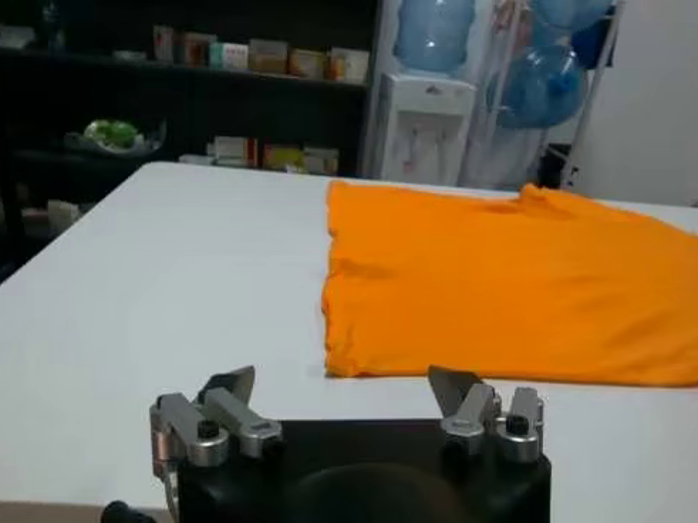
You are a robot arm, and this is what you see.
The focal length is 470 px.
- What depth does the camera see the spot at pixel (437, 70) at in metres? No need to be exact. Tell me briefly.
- Maybe 1.7 meters.
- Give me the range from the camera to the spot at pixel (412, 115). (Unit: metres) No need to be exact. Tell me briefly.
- Maybe 1.7 meters.
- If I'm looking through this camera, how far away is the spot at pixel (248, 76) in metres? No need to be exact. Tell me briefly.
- Close to 1.7 meters.
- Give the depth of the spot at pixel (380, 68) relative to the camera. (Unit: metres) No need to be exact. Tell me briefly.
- 1.8 meters.
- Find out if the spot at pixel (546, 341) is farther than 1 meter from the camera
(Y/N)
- N
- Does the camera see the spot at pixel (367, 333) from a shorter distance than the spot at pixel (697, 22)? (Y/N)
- Y
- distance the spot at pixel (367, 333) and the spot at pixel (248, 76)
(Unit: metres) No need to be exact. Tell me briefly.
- They're about 1.5 meters apart.
